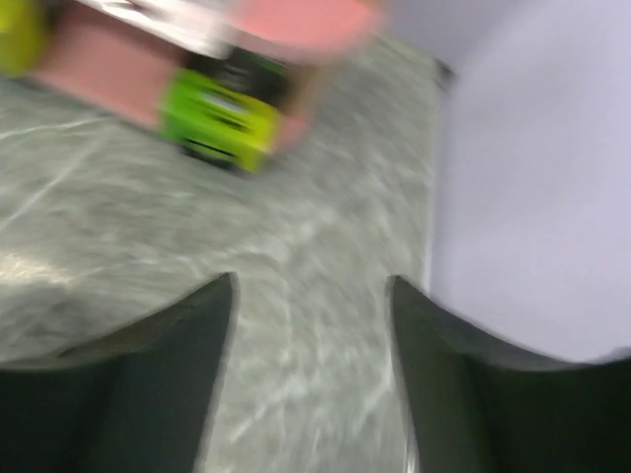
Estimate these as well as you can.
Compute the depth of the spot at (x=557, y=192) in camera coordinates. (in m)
Approx. 0.390m.
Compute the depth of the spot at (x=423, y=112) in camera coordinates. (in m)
Approx. 0.571m.
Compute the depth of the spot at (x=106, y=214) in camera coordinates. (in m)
Approx. 0.365m.
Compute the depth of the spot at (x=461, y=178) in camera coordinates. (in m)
Approx. 0.531m.
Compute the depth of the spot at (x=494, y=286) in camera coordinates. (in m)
Approx. 0.432m.
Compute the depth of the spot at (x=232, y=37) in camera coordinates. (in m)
Approx. 0.250m.
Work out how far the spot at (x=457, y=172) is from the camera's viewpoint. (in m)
Approx. 0.543m.
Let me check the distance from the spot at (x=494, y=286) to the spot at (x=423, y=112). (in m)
Approx. 0.279m.
